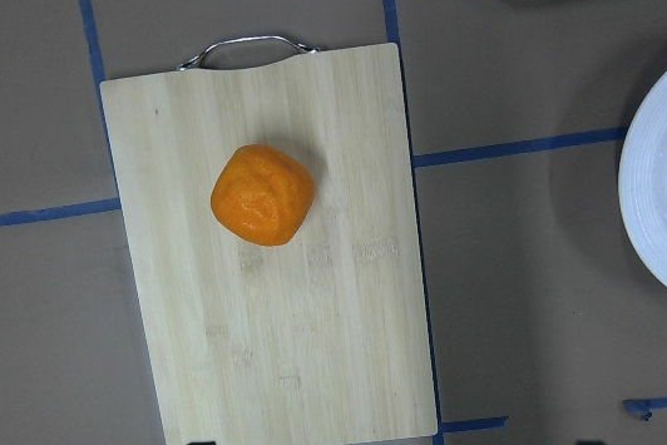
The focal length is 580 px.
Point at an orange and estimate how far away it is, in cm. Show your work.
Position in the image: (262, 194)
Endpoints: (222, 173), (303, 219)
Apparent span = sqrt((303 - 222)^2 + (219 - 173)^2) = 93 px
True span ≈ 6.6 cm
Depth = focal length * true span / apparent span = 580 * 6.6 / 93 = 41.2 cm
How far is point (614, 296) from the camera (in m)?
0.492
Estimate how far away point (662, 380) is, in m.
0.503
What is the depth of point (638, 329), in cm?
49.6
